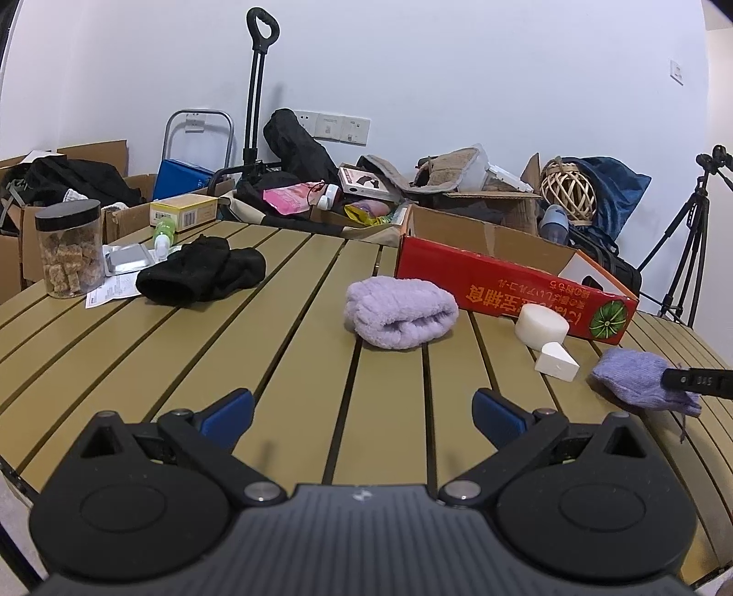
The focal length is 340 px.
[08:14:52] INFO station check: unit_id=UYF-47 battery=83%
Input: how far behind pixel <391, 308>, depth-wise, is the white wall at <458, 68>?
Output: approx. 23.6 in
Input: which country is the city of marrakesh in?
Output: marrakesh is in morocco.
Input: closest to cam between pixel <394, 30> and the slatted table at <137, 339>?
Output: the slatted table at <137, 339>
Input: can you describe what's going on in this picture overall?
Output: a gripper with two dark jaws faces a slatted table with a few things spread over it, like a folded fluffy towel, a jar and an open cardboard box. behind the table there's a messy pile of bags and boxes against a pale wall, and a tripod stands off to the right.
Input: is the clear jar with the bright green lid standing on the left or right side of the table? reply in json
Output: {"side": "left", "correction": "the jar's lid is black, not bright green"}
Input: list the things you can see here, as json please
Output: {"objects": ["slatted table", "jar", "black cloth", "folded fluffy towel", "red cardboard box", "white cylinder", "white wedge-shaped block", "purple cloth", "tripod", "wall sockets", "gripper"]}
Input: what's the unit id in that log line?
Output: the unit id is UYF-47.
